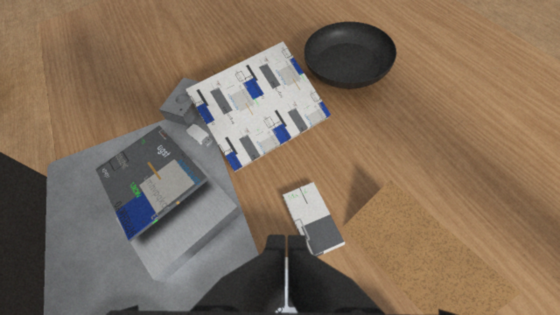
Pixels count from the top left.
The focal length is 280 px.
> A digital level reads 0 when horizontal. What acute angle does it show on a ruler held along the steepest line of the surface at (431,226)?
28°
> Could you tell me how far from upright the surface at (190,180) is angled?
76°
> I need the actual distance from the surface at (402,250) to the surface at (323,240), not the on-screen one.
0.08 m
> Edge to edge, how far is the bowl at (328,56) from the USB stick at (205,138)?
0.17 m
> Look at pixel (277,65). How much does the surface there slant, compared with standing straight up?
68°
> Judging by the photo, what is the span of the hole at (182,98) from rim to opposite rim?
0.02 m
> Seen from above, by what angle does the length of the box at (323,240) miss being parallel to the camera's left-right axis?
68°
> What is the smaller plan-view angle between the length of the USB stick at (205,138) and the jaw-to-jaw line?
40°
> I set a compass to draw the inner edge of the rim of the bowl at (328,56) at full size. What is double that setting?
0.13 m
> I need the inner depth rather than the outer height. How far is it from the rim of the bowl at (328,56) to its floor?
0.03 m
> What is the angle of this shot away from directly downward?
30°
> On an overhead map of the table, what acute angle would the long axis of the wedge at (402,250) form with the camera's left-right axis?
52°
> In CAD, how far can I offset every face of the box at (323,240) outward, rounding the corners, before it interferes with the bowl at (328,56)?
0.15 m
